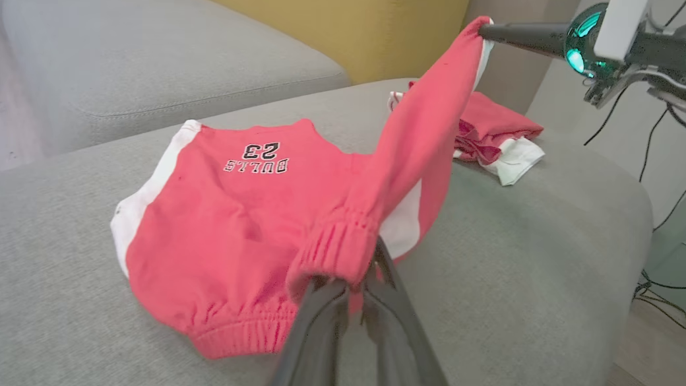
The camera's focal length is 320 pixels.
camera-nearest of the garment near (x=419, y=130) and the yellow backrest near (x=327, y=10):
garment
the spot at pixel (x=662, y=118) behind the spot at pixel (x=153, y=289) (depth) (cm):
65.4
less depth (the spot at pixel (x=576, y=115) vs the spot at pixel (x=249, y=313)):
spot at pixel (x=249, y=313)
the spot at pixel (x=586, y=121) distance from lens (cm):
97.8
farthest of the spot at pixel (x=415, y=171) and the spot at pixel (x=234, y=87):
spot at pixel (x=234, y=87)
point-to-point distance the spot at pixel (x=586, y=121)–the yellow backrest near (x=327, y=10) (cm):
84.1
